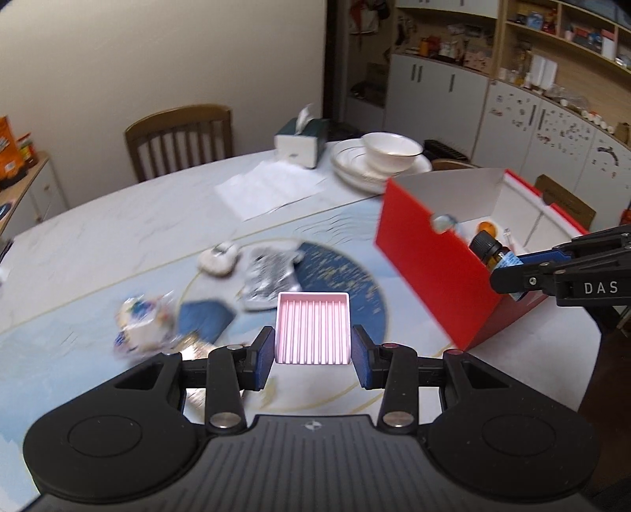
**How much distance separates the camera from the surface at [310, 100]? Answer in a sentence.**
The depth of the surface at [310, 100] is 129.5 cm.

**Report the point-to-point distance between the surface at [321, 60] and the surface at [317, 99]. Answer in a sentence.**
Taking depth into account, the surface at [321, 60] and the surface at [317, 99] are 20.6 cm apart.

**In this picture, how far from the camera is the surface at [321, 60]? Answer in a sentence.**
Measured from the camera, the surface at [321, 60] is 117.5 cm away.

